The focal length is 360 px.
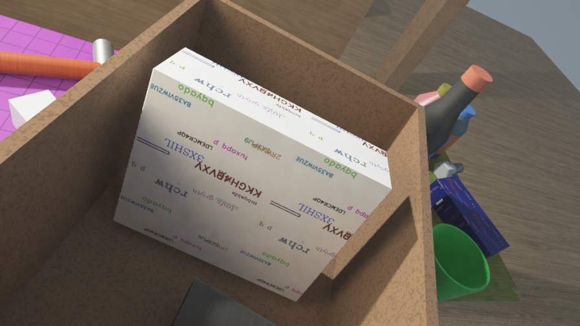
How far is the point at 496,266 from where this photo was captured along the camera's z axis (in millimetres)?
581

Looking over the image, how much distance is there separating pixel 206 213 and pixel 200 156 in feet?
0.204

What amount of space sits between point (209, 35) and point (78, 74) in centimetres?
17.9

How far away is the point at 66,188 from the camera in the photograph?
11.63 inches

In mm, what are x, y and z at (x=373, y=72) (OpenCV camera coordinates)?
(602, -654, 2617)

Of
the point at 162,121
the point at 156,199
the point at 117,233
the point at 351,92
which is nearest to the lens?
the point at 162,121

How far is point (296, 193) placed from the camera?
31.1 centimetres

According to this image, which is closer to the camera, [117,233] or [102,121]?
[102,121]

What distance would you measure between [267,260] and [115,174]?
194 millimetres

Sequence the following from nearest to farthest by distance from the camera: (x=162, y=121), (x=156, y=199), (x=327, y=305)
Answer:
(x=162, y=121) < (x=156, y=199) < (x=327, y=305)

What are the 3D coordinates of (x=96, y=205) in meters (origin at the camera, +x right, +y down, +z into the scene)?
(-0.203, 0.044, 0.378)

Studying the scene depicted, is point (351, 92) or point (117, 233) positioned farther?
point (351, 92)

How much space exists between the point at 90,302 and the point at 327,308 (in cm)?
24.2

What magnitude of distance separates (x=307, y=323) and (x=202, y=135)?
0.237 m

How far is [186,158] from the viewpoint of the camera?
1.014ft

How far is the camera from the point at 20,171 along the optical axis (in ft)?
0.726

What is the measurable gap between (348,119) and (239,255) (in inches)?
8.94

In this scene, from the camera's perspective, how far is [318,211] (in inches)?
12.52

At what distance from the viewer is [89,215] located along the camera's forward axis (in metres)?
0.369

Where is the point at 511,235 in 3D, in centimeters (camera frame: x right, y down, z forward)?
(125.5, 41.0, 205.1)

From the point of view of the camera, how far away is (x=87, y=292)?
1.070 ft

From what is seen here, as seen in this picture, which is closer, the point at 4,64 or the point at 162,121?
the point at 162,121

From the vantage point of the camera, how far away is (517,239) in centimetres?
205.3
